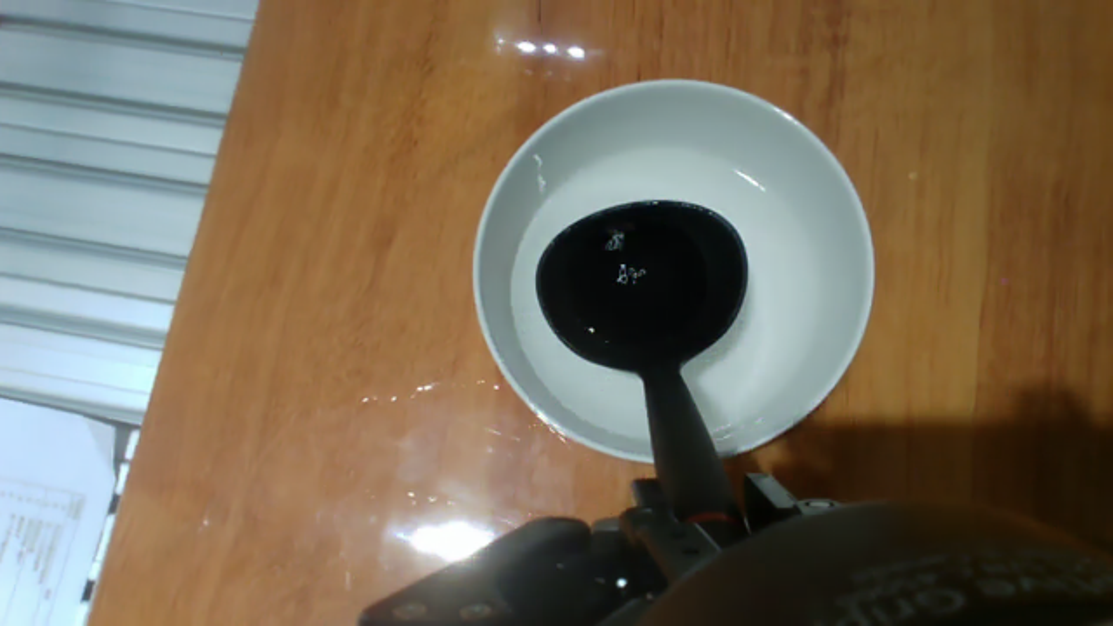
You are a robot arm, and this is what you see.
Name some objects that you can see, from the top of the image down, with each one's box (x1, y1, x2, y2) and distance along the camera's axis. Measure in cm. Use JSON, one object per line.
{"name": "white bowl", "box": [473, 80, 875, 463], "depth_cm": 40.1}
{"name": "white paper sheet", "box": [0, 400, 115, 626], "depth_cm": 42.7}

